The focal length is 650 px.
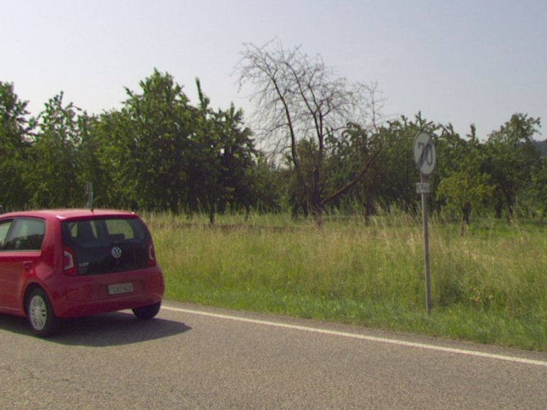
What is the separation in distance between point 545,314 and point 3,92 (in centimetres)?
3947

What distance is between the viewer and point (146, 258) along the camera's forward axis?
636cm

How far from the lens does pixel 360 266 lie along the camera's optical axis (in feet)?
37.6

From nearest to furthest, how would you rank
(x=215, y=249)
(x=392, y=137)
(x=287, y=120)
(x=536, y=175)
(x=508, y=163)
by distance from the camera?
(x=215, y=249) < (x=287, y=120) < (x=536, y=175) < (x=392, y=137) < (x=508, y=163)

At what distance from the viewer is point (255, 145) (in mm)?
34468

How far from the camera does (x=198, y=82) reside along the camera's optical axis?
40091 mm

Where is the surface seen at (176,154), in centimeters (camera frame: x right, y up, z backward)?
(-477, 244, -3272)

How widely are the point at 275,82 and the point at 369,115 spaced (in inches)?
219

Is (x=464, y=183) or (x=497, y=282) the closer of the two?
(x=497, y=282)

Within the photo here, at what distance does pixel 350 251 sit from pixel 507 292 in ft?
10.2

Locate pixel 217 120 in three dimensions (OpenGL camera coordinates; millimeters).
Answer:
(-3350, 5048, -39938)

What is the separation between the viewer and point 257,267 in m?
7.31

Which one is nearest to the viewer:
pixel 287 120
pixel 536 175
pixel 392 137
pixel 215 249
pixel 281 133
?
pixel 215 249

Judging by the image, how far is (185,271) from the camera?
20.8 ft

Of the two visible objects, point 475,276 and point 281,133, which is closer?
point 475,276

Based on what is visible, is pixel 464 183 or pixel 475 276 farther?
pixel 464 183

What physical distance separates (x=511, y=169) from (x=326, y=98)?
13.8m

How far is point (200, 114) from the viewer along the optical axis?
1462 inches

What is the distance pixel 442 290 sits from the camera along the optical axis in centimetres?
992

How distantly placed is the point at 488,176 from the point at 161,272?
3653 cm

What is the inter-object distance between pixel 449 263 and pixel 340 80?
2558 centimetres

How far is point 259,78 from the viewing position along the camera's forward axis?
3492 centimetres

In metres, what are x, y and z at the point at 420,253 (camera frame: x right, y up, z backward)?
(2.56, -0.81, -11.09)
